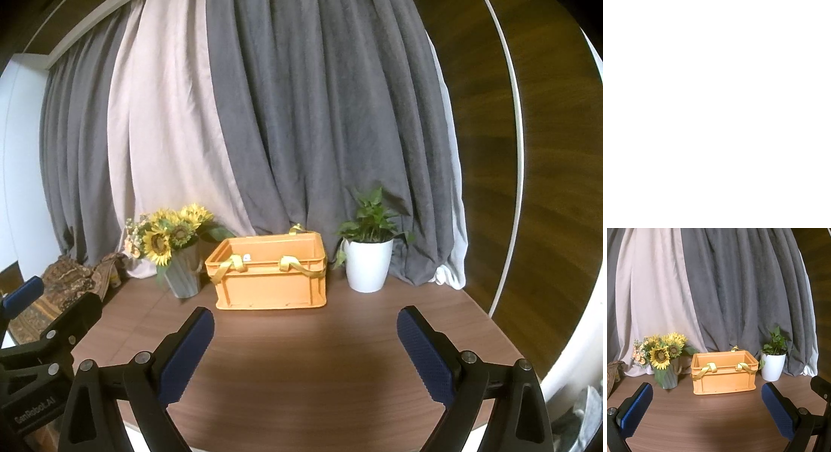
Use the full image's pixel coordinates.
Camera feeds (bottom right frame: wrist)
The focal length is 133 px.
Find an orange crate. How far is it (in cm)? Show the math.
Location: (724, 374)
Edge pixels: (691, 374), (758, 367)
Span in pixels = √((758 − 691)² + (374 − 367)²) = 67 px
Actual span ≈ 28.6 cm
Distance from the camera = focal length × actual span ÷ span in pixels = 133 × 28.6 ÷ 67 = 56.8 cm
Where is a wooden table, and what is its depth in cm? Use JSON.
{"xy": [704, 425], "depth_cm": 40.0}
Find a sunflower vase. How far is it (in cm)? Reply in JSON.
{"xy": [665, 362], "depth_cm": 51.4}
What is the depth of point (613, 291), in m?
0.620
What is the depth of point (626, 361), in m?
0.747
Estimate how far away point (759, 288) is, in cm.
66.6
